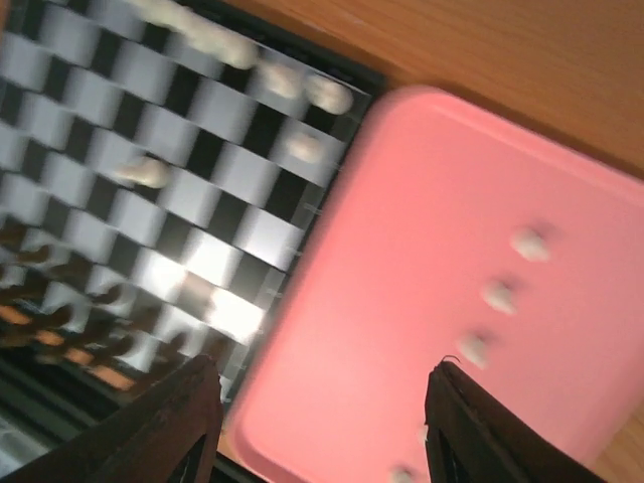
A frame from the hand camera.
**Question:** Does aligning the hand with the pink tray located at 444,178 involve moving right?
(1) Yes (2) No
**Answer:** (1) Yes

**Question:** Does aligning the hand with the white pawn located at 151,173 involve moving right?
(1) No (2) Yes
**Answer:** (1) No

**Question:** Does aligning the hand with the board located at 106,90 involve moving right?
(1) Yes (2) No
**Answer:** (2) No

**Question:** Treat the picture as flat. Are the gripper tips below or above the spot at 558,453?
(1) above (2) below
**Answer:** (1) above

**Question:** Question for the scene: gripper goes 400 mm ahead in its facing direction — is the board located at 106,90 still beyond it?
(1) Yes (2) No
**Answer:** (2) No

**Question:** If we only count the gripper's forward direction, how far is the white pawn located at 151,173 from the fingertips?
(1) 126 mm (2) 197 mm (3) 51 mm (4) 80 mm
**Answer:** (2) 197 mm

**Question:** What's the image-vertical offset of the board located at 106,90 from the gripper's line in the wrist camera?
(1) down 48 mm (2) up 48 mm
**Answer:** (2) up 48 mm

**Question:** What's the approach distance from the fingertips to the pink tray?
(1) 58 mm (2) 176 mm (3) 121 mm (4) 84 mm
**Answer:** (2) 176 mm

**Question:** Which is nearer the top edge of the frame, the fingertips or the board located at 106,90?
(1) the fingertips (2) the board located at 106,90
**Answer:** (2) the board located at 106,90

